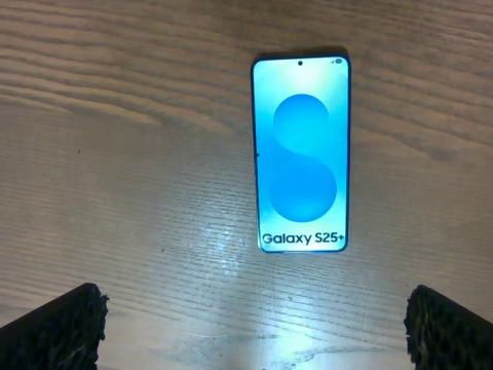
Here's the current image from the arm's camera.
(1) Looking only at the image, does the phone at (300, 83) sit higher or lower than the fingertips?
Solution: The phone at (300, 83) is higher in the image.
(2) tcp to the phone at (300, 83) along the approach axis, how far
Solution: Looks like 192 mm.
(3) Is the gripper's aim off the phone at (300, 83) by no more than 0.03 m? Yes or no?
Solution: no
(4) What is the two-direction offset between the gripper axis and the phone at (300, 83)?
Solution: Go 33 mm to the right and 30 mm up.
